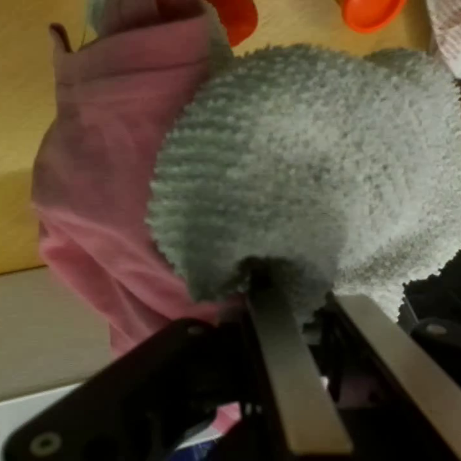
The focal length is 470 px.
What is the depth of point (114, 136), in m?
0.15
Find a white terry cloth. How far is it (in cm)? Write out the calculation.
Pixel: (314, 165)
Edge pixels: (308, 45), (308, 314)
Size in the image = 314 − 45 = 269 px
True size ≈ 7.7 cm
Depth = focal length × true size / size in the image = 470 × 7.7 / 269 = 13.5 cm
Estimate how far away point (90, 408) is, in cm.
8.9
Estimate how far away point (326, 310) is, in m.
0.14
